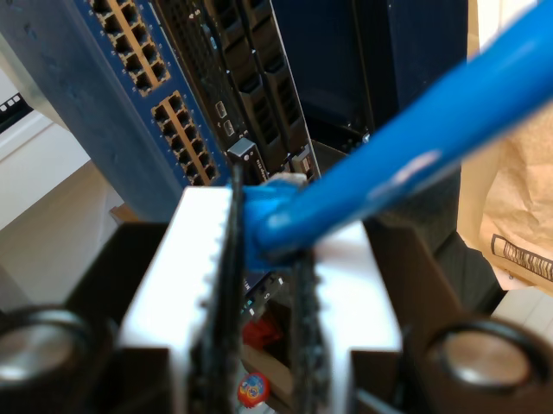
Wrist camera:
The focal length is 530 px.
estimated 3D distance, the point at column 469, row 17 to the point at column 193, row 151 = 237 millimetres
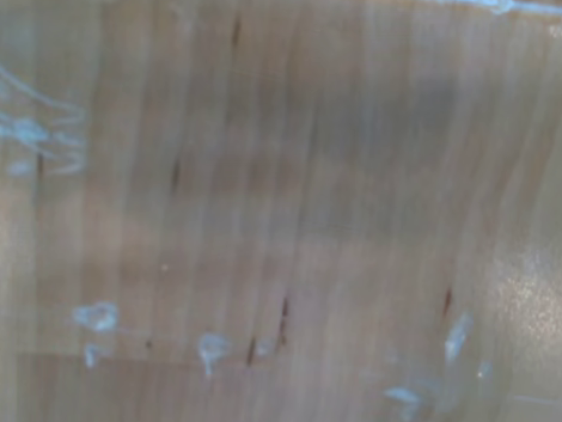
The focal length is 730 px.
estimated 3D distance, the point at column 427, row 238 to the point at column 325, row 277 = 18 millimetres
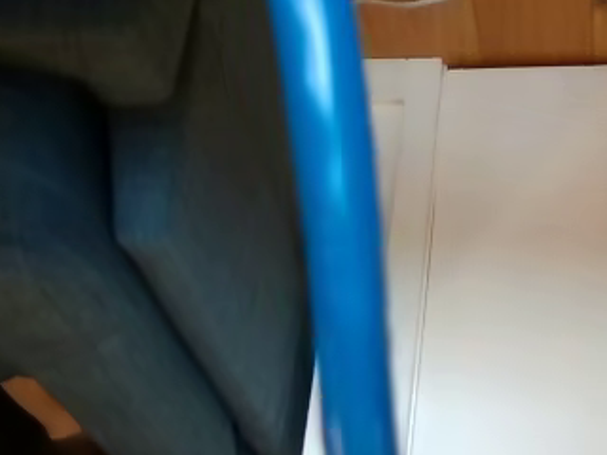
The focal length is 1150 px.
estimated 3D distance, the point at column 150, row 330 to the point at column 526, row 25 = 1096 millimetres
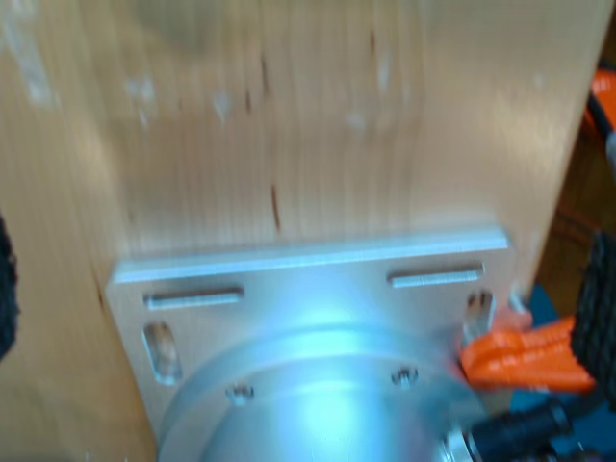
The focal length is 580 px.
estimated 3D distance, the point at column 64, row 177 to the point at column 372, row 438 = 122 millimetres
